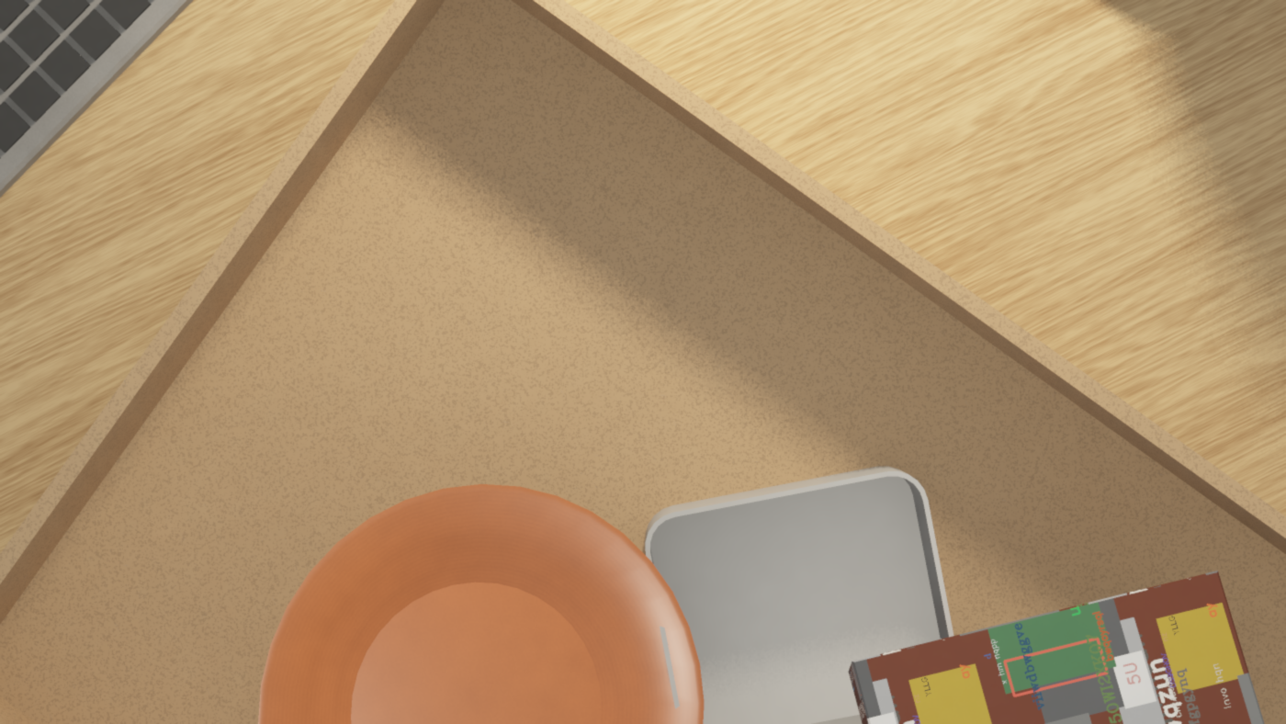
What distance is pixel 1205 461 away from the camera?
110.4 centimetres

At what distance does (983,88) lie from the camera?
1.18m

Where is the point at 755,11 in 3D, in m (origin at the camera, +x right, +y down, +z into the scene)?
(0.050, -0.157, 1.177)

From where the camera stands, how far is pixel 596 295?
1.18 meters

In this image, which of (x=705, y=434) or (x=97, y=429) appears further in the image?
(x=705, y=434)

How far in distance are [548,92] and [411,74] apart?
0.06 metres

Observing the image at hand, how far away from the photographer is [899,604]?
3.850 ft

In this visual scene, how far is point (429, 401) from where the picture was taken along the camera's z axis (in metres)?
1.18

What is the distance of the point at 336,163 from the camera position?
1.18 meters

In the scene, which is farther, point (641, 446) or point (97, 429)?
point (641, 446)

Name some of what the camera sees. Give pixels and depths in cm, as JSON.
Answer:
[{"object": "tray", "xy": [800, 590], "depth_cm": 117.3}]

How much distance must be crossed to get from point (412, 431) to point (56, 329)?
16.6 centimetres

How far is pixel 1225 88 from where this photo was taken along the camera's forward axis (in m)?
1.18

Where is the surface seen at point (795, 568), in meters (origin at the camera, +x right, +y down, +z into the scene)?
(0.068, 0.092, 1.173)

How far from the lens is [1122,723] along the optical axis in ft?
3.56

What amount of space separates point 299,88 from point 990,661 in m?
0.40

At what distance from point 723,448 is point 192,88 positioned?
0.940ft
